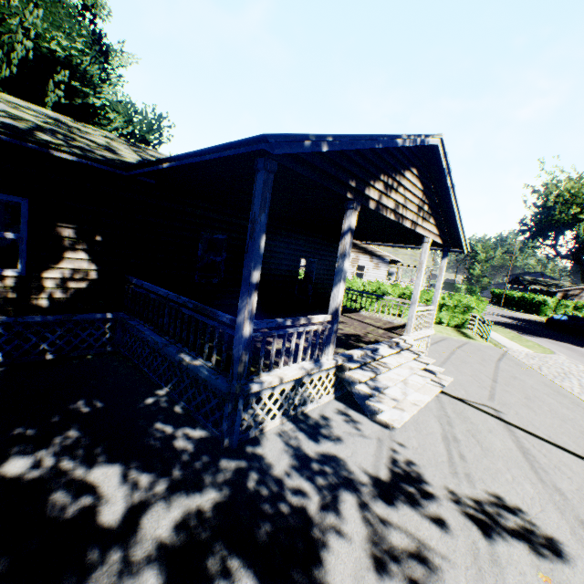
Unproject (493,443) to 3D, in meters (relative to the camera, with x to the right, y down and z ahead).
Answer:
(4.16, 3.14, 6.04)

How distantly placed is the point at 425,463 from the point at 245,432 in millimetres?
3182

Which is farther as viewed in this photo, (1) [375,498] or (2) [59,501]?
(1) [375,498]

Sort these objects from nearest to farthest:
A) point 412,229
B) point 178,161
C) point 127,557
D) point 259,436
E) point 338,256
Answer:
point 127,557 → point 178,161 → point 259,436 → point 338,256 → point 412,229

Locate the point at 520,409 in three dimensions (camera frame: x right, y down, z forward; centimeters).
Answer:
(629, 323, 804)

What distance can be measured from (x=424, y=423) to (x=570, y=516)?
8.08ft

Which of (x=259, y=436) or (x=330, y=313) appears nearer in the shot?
(x=259, y=436)

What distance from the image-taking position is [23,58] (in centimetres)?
1917

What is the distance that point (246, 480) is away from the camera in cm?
411

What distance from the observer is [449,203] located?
30.5 ft

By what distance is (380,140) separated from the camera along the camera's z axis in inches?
208

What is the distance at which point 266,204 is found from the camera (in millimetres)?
4277

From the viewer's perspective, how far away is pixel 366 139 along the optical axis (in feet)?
15.7

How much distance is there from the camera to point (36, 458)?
394 cm

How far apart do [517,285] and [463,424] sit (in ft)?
247

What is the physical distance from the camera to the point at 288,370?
17.9 ft

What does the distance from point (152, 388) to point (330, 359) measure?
3868mm

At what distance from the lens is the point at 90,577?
106 inches

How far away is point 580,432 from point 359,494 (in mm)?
6892

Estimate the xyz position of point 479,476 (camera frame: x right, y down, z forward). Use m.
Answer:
(3.17, 3.12, 4.93)

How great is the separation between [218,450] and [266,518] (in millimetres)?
1394

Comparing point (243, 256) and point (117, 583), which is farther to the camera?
point (243, 256)

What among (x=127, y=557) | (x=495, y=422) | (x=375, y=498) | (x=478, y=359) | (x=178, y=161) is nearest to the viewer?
(x=127, y=557)
